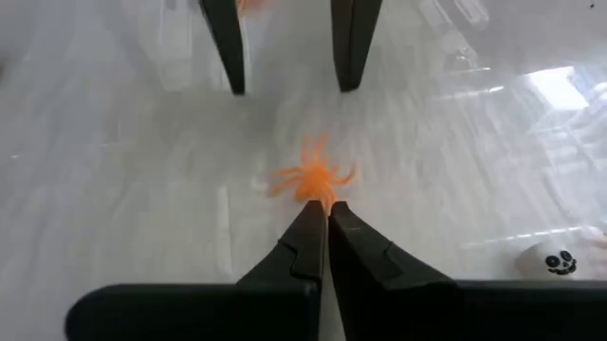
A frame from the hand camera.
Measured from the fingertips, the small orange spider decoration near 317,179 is 1.7 cm away.
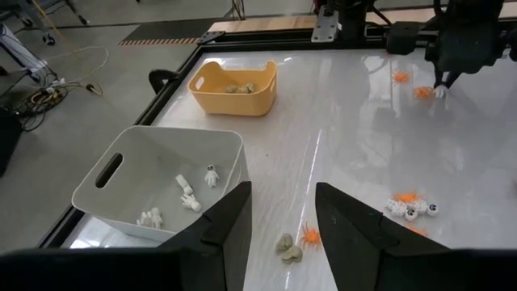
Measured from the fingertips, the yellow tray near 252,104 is 34.8 cm away.
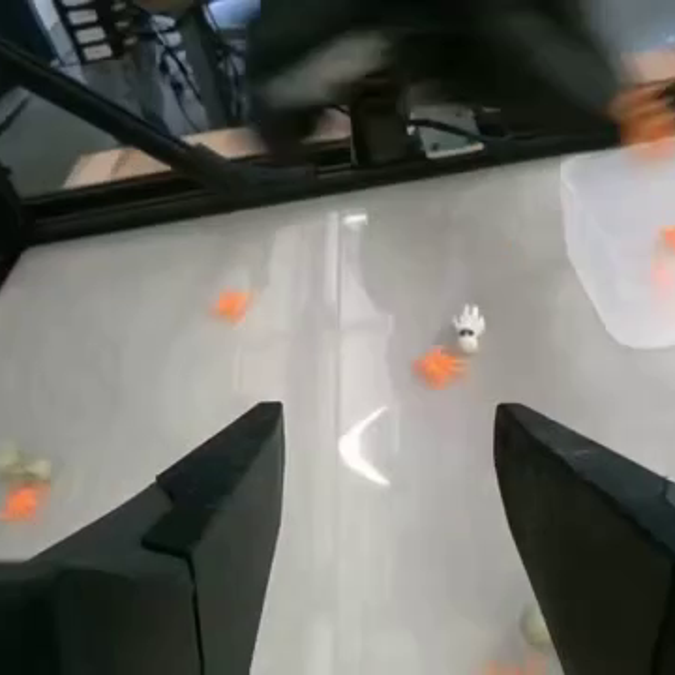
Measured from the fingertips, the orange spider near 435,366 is 27.3 cm away.
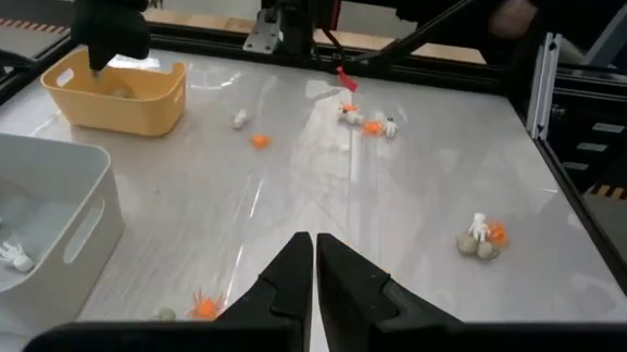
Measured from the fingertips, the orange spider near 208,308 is 20.5 cm away.
